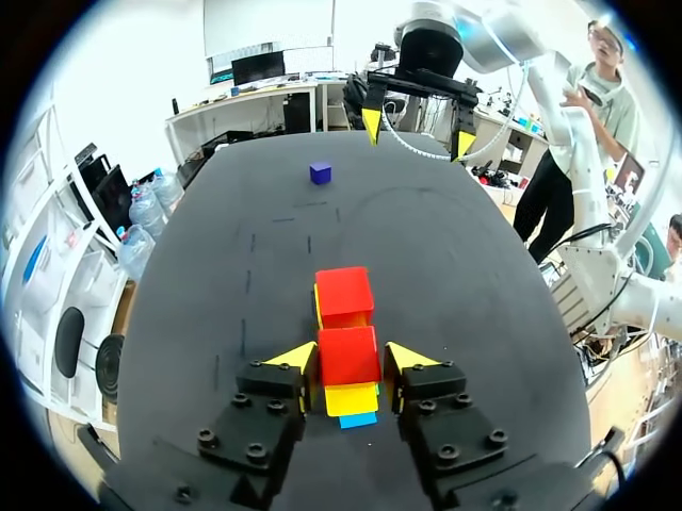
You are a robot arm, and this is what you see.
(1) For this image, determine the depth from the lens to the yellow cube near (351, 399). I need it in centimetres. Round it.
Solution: 12 cm
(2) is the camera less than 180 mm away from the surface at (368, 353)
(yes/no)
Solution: yes
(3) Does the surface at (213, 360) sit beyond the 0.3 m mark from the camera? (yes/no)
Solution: no
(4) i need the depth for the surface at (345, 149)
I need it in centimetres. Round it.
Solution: 51 cm
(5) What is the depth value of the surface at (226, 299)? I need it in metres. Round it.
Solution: 0.25 m
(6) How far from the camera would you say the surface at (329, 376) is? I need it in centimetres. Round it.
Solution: 10 cm
